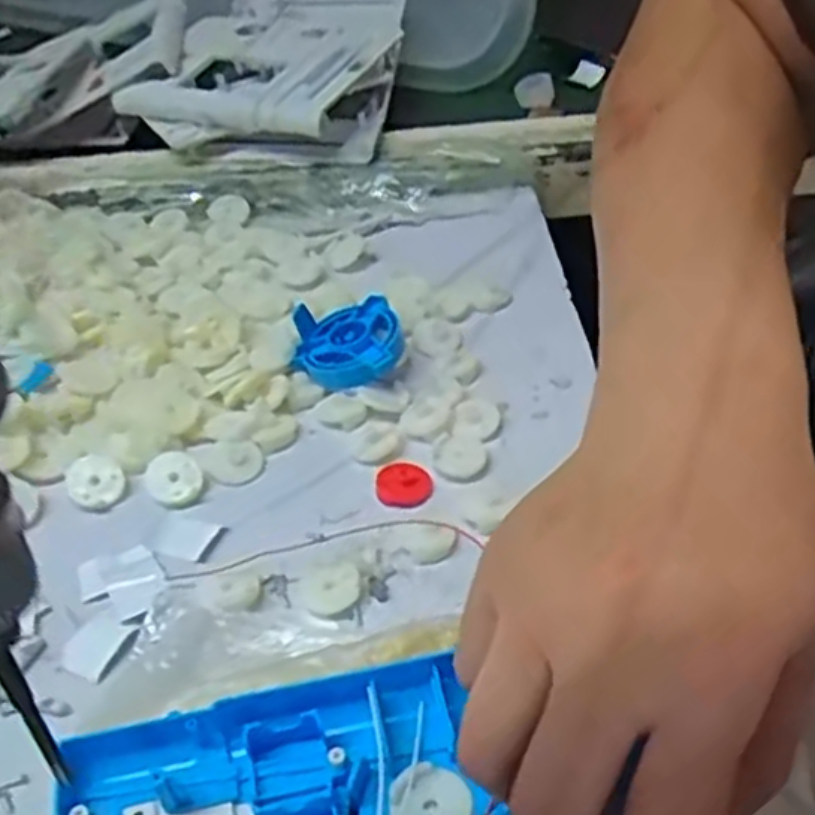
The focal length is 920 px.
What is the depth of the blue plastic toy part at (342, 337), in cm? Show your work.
Opposite edges: (295, 346), (405, 345)
Physical size ≈ 5.1 cm
Size in the image = √((405 − 295)² + (346 − 345)²) = 110 px
Distance from the camera = focal length × physical size / size in the image = 920 × 5.1 / 110 = 42.7 cm
